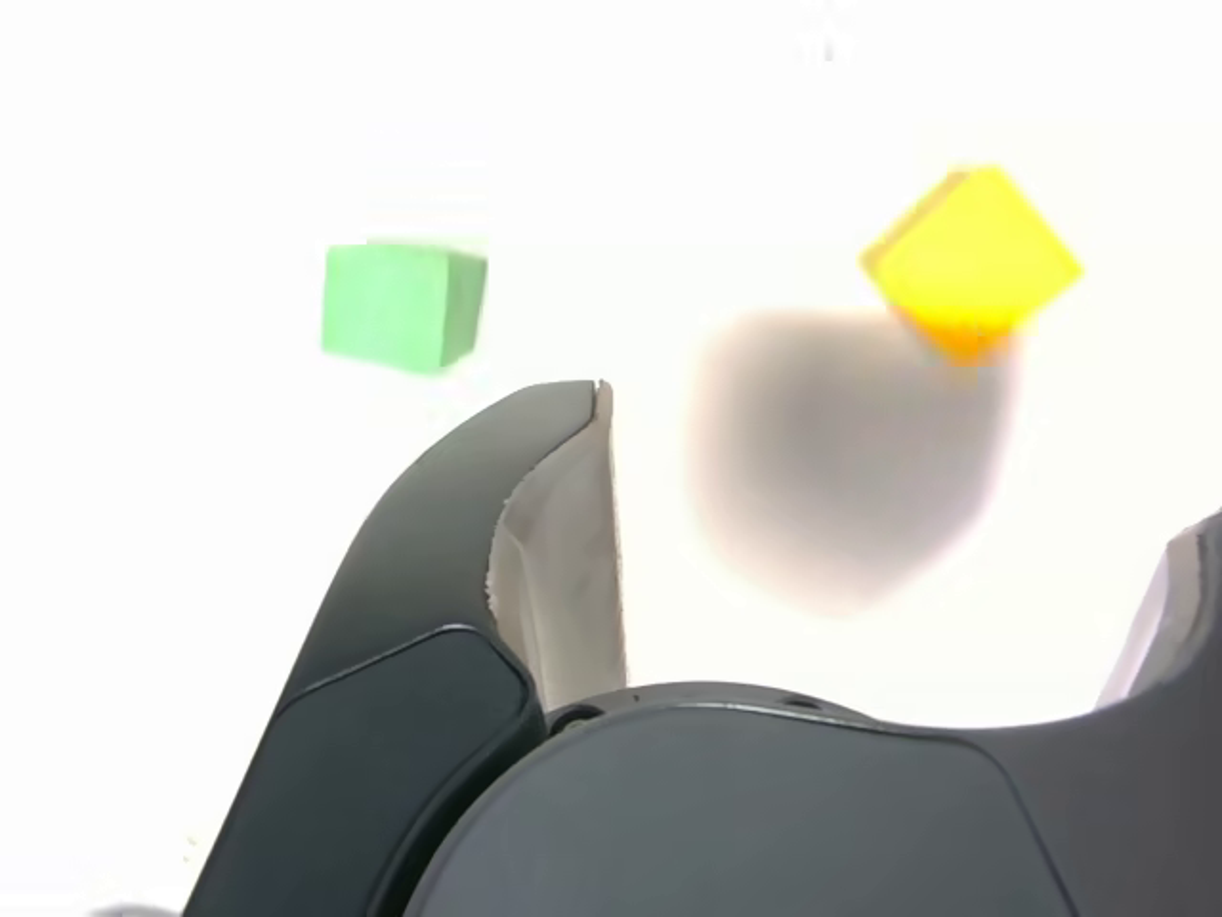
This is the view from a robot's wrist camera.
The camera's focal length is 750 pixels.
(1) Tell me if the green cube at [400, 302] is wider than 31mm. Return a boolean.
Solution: True
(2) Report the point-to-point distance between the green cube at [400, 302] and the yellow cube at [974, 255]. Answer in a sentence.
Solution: They're about 167mm apart.
